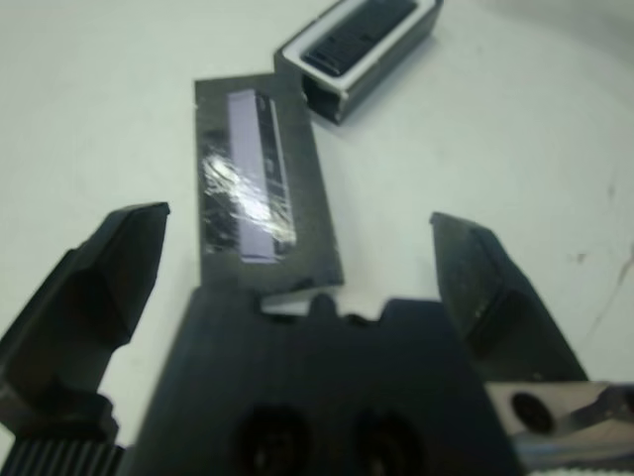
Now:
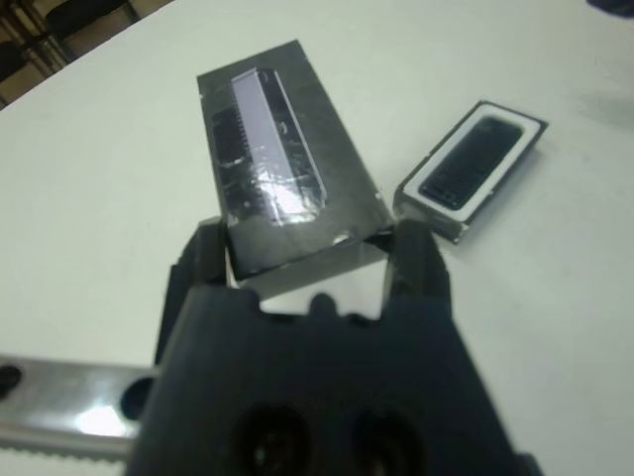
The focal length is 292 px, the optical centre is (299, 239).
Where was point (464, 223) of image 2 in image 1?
[344, 91]
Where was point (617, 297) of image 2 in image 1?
[490, 177]
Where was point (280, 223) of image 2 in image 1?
moved
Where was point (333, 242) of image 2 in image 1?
moved
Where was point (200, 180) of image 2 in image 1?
[36, 49]
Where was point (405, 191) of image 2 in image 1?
[286, 56]
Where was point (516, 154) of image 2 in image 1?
[407, 25]
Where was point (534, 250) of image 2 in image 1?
[416, 132]
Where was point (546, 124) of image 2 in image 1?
[442, 0]
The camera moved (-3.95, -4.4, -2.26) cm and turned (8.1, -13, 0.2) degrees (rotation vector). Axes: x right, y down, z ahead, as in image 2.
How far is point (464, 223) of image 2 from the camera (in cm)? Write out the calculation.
Same point in image 1: (344, 91)
Lens distortion: small
Without the rotation = (344, 91) rotated by (-8.1, 13, -0.2) degrees = (410, 132)
Shift in y = 132 - 223 = -91 px
Pixels from centre = 132 - 239 = -107 px
Depth = (focal length * move down - pixels from centre * move ahead) / shift = (292 * (-4.4) - (-107) * (-2.26)) / (-91) = (-1284.8 - 241.82) / (-91) = -1526.62 / (-91) = 16.8 cm
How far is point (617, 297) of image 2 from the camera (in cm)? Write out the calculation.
Same point in image 1: (490, 177)
Lens distortion: too large to triangulate
Depth ~ 15.2 cm
